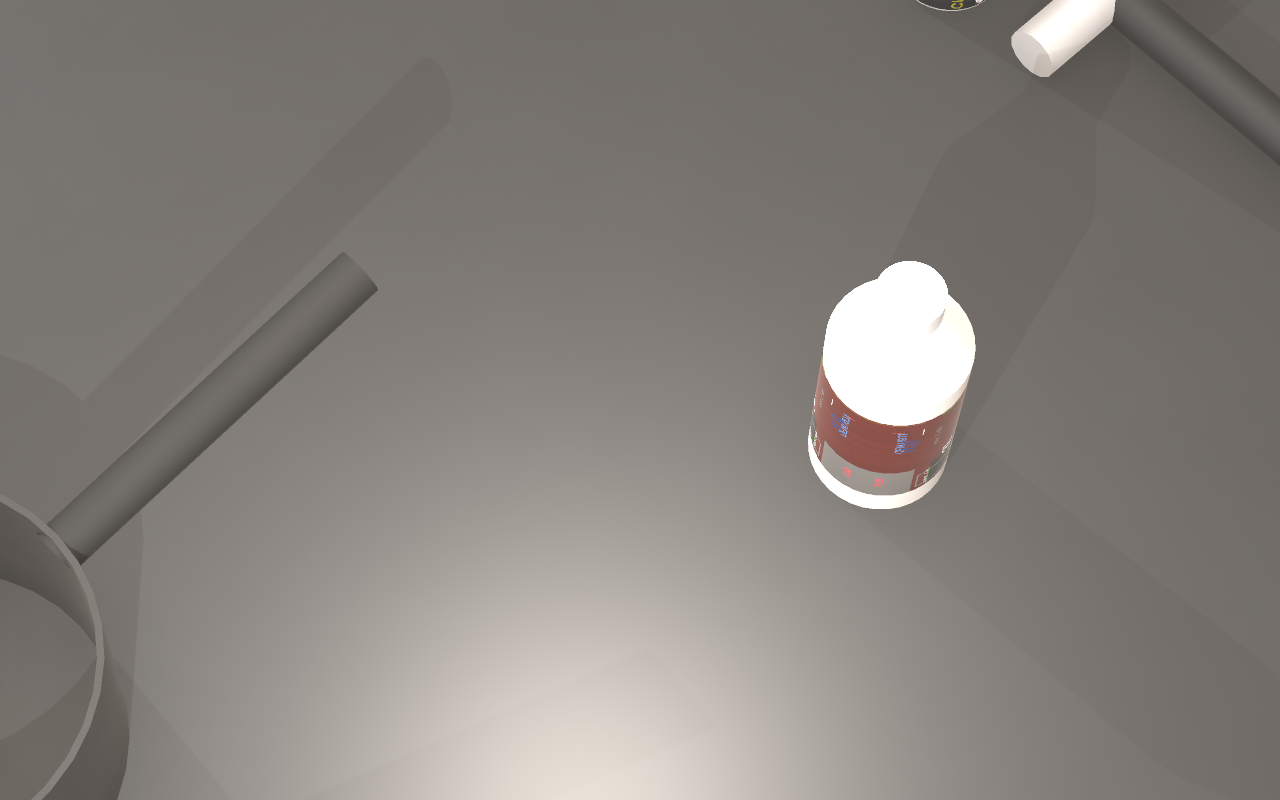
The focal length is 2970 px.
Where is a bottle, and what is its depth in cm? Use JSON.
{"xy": [890, 388], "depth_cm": 123.6}
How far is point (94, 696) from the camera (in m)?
1.184
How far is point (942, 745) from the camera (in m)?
1.283
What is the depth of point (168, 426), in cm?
122.5
